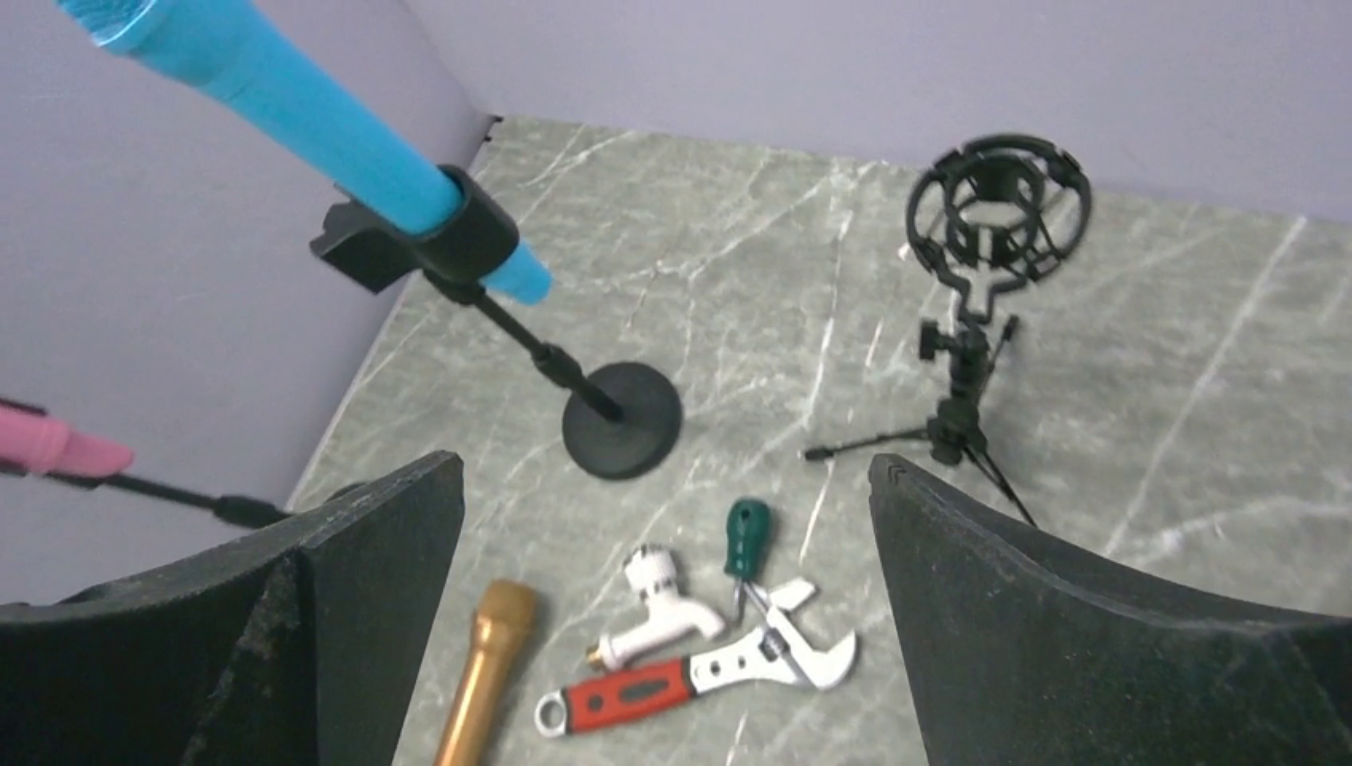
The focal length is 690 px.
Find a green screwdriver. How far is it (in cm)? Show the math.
Location: (748, 517)
Edges: (742, 618), (750, 497)
Apparent size = sqrt((750 - 742)^2 + (618 - 497)^2) = 121 px
Physical size: about 9.3 cm
Distance = focal length * physical size / apparent size = 690 * 9.3 / 121 = 53.0 cm
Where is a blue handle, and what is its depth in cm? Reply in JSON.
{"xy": [204, 40], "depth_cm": 22.7}
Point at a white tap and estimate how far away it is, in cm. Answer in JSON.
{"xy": [678, 613], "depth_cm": 52.3}
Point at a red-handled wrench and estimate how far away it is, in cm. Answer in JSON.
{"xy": [772, 655], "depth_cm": 50.1}
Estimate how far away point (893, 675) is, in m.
0.48
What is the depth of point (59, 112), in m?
0.51
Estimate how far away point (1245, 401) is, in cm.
48.1
